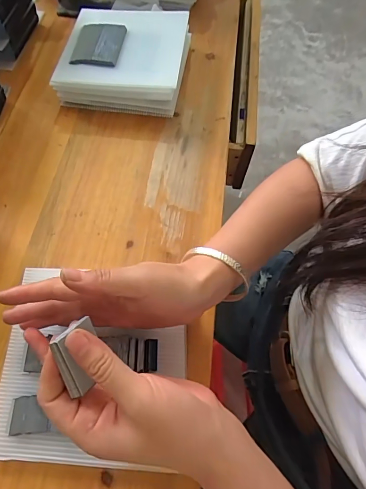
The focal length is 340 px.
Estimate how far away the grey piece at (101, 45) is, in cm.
46.2
